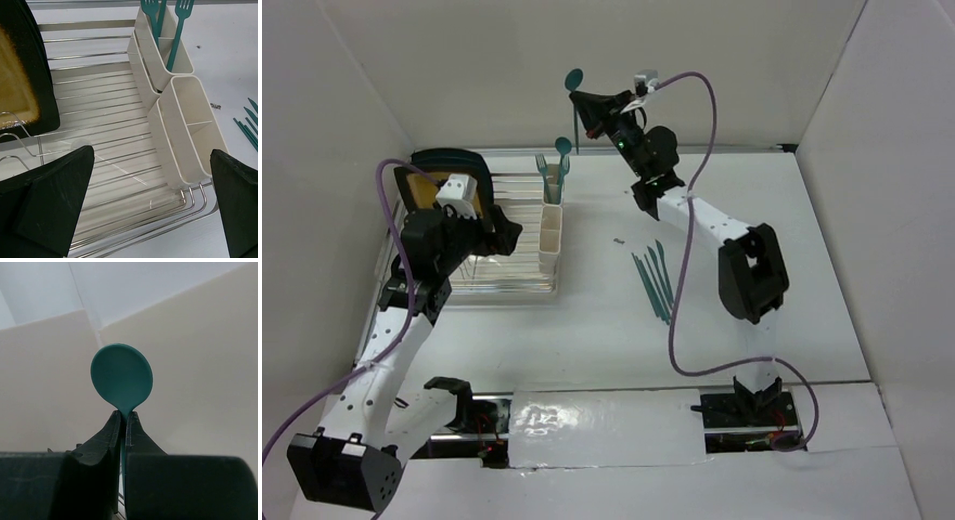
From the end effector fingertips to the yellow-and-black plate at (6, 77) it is 201 millimeters.
